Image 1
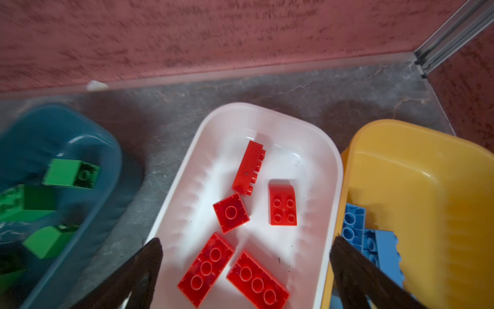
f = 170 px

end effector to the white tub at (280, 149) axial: 164 mm
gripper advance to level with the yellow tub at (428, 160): 127 mm
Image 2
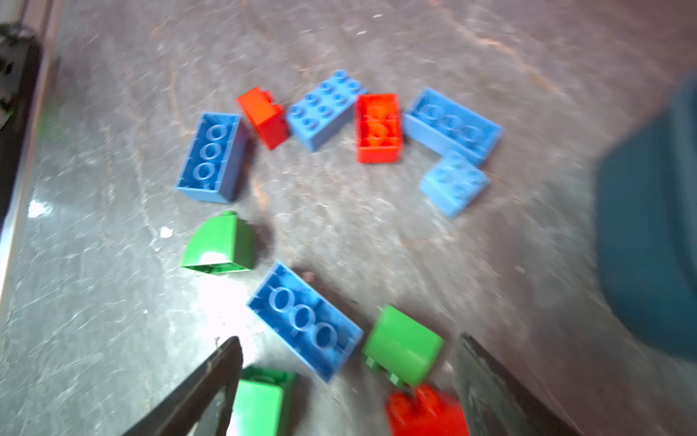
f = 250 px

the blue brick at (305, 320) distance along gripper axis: 44 mm
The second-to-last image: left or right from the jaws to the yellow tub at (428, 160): right
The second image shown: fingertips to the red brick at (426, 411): right: 42 mm; down: 52 mm; forward: 6 mm
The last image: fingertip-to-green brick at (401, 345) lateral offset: right: 32 mm
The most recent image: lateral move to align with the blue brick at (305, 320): left: 22 mm
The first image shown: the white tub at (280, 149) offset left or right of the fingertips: right: 56 mm
